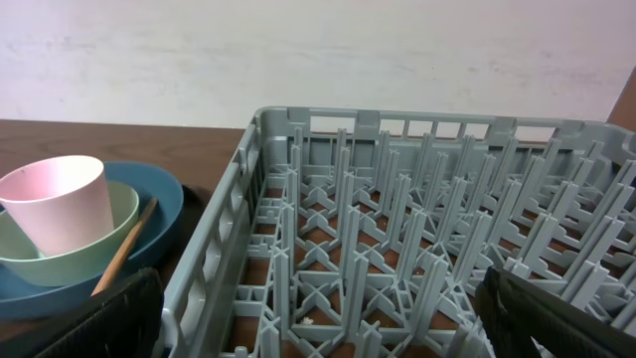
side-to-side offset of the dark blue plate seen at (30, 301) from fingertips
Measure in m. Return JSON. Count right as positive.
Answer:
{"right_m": -0.201}
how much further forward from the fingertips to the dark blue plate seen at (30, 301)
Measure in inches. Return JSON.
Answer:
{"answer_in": 3.7}
